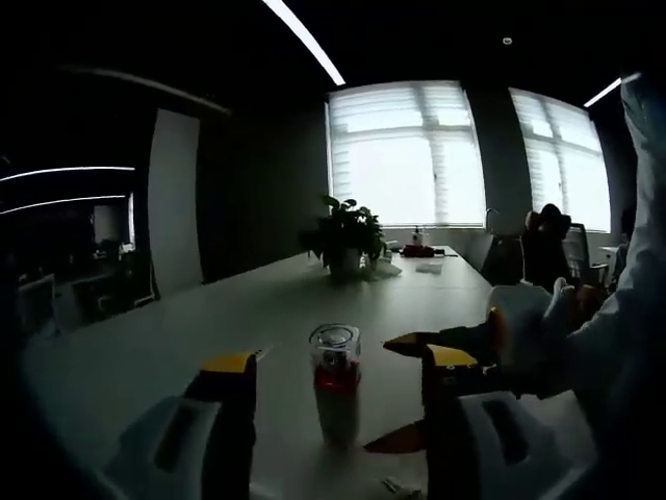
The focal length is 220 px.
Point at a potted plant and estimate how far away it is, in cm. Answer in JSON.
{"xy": [348, 234], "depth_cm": 90.1}
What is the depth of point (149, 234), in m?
1.799
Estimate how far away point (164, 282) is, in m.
2.007
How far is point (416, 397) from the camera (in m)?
0.250
